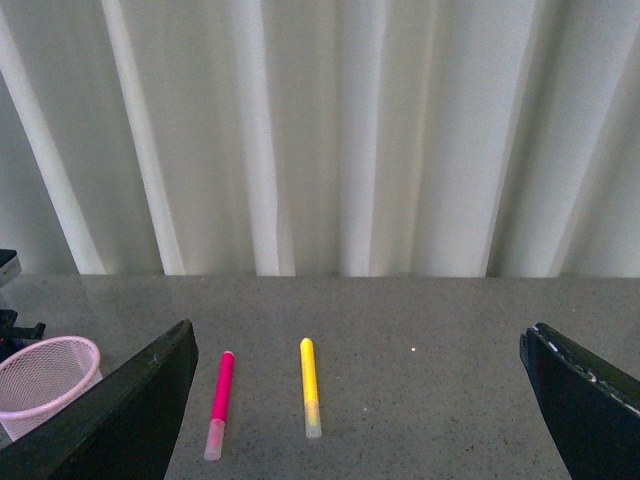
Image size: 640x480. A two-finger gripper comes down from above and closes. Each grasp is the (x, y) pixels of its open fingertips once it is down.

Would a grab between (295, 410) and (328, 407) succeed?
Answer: No

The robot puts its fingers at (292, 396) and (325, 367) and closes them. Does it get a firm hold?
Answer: Yes

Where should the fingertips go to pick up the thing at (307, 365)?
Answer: [[293, 380], [324, 378]]

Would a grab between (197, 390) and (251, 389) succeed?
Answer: Yes

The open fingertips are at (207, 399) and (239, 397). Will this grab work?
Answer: Yes

